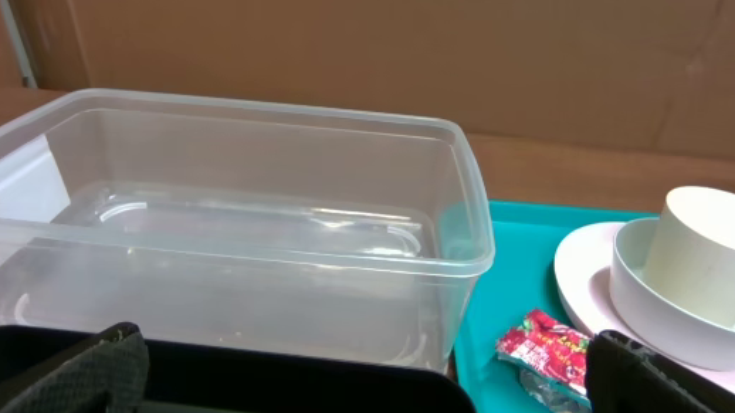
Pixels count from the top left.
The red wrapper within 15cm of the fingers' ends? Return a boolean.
False

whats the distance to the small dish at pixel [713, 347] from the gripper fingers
Roughly 28.5cm

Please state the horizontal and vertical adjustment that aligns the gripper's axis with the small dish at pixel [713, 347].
21.0cm to the right, 13.8cm down

